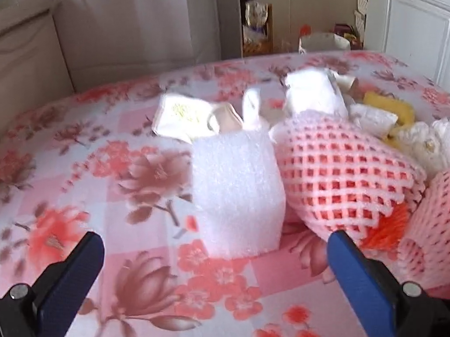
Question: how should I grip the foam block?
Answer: Gently, so it doesn't get crushed.

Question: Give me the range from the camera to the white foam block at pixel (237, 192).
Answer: 0.148 m

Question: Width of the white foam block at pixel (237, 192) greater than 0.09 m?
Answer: no

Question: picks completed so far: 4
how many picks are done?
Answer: 4 picks

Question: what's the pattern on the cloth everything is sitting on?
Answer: It has a floral print with flowers and leaves.

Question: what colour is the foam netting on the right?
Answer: The netting is pink.

